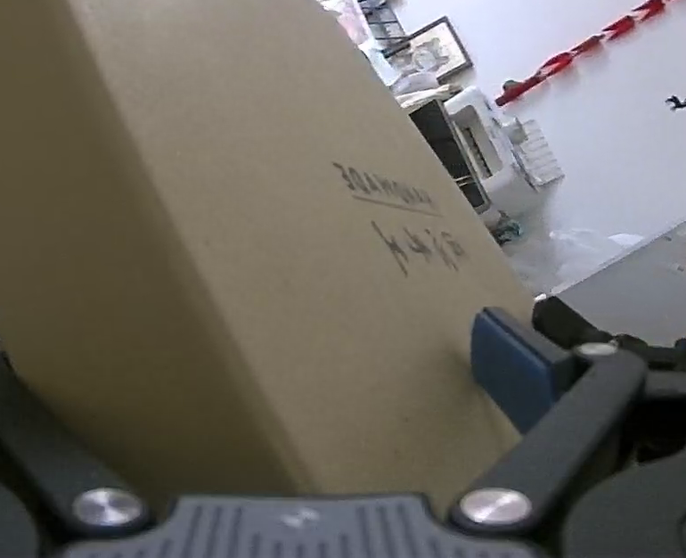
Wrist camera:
Depth to the surface at (134, 202), please. 0.09m
distance camera the surface at (130, 176) 0.09m
Distance of the surface at (130, 176) relative to the surface at (550, 143)? 2.28m
Please compute the straight-line distance between the surface at (134, 202) and the surface at (671, 270). 1.55m
